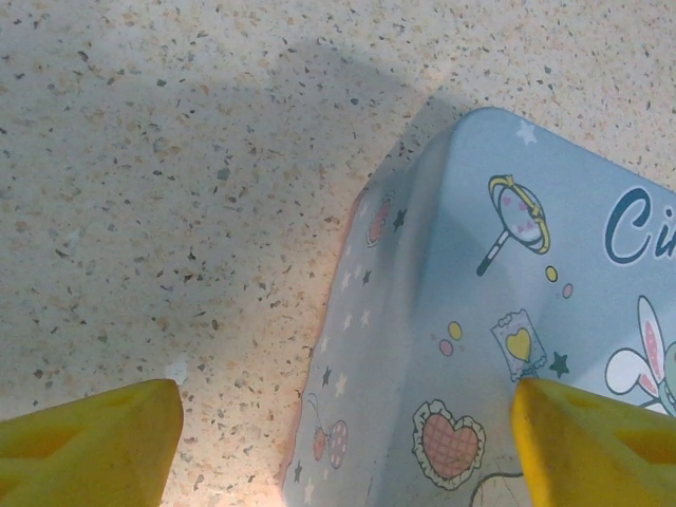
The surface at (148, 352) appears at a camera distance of 136 millimeters.
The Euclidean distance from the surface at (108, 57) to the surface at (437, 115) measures 132 millimeters.
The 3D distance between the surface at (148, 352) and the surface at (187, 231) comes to 43 millimeters.
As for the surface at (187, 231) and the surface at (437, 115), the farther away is the surface at (437, 115).
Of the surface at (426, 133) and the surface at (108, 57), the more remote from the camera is the surface at (426, 133).
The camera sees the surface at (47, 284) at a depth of 129 millimeters.
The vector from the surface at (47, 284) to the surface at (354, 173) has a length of 114 millimeters.
